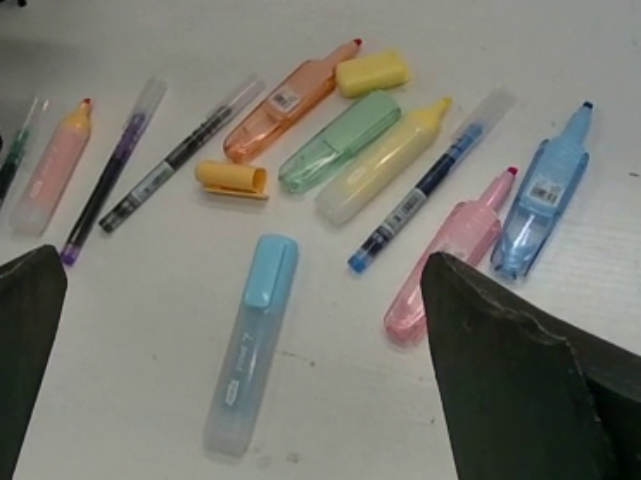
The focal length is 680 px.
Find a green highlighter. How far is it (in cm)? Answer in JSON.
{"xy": [375, 113], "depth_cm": 40.8}
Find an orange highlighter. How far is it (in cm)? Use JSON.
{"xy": [310, 85], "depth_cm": 43.0}
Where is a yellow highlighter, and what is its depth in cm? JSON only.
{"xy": [401, 145], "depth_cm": 39.4}
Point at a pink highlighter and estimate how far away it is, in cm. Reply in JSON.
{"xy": [467, 233], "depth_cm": 35.8}
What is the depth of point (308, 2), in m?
0.48
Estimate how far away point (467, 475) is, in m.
0.12
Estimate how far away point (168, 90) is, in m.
0.47
